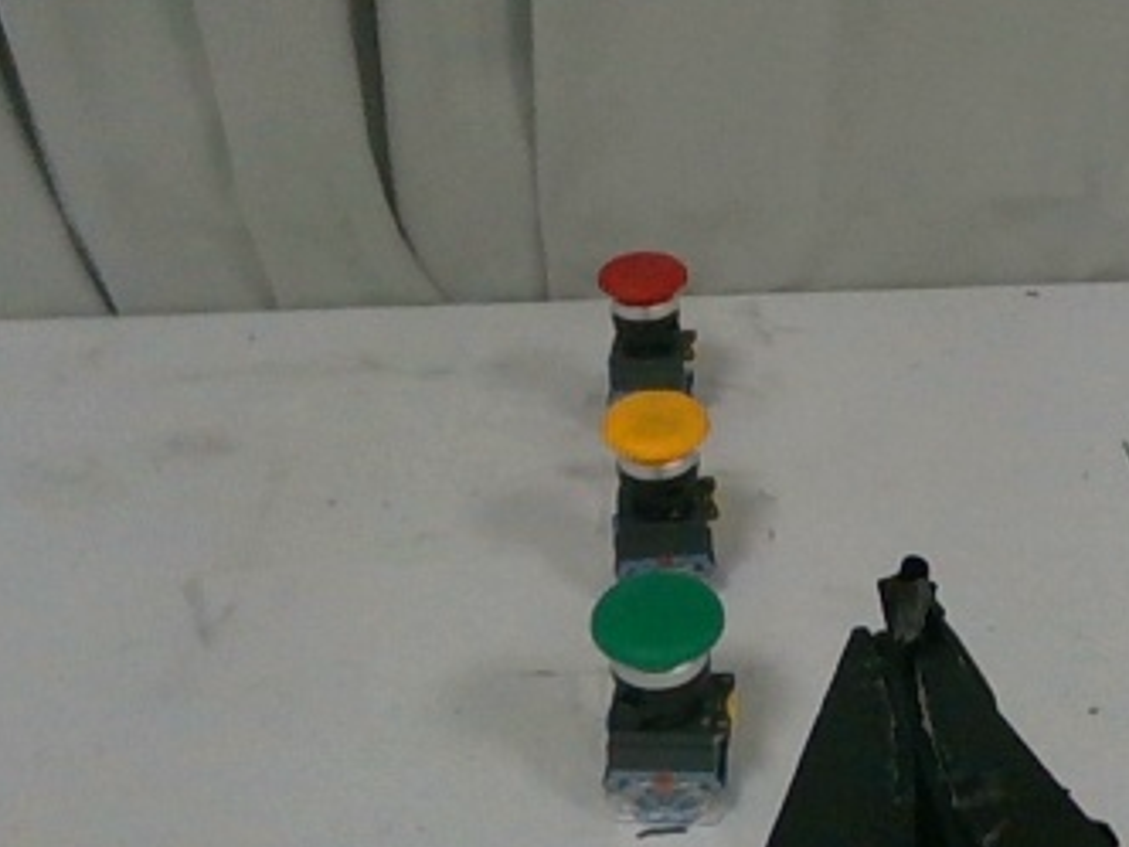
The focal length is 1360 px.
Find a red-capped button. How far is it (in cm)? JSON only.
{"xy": [634, 280], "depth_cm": 57.3}
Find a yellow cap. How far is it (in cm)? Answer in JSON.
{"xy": [654, 426], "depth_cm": 47.8}
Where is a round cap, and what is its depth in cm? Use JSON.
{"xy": [654, 624], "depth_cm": 38.8}
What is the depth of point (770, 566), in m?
0.528
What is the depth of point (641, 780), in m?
0.404
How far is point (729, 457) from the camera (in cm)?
59.0
